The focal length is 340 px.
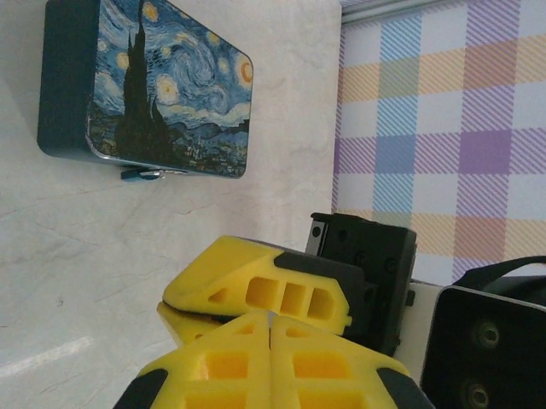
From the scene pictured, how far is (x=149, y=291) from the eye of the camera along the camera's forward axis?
0.351 meters

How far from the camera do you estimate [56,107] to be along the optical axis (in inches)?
9.26

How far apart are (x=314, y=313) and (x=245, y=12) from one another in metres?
0.461

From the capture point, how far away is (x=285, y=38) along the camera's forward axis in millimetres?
556

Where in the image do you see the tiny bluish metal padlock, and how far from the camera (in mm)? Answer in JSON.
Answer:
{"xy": [147, 174], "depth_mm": 298}

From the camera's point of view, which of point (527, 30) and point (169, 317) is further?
point (527, 30)

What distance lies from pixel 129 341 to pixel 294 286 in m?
0.284

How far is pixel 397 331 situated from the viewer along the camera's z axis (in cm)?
13.5

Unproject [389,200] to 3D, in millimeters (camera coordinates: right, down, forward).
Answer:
(281, -11, 774)

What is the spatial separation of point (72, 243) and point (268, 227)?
312 mm

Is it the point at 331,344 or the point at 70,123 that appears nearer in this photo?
the point at 331,344

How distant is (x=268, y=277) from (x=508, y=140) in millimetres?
738

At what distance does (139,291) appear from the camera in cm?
34.1

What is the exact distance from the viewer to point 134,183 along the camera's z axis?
32.9cm

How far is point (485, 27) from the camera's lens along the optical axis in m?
0.676

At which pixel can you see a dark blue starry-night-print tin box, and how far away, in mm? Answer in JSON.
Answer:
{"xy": [162, 84], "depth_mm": 258}

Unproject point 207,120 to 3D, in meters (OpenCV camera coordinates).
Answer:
(-0.054, -0.077, 0.302)

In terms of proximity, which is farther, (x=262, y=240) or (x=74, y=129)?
(x=262, y=240)

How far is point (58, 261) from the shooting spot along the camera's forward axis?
0.271 m
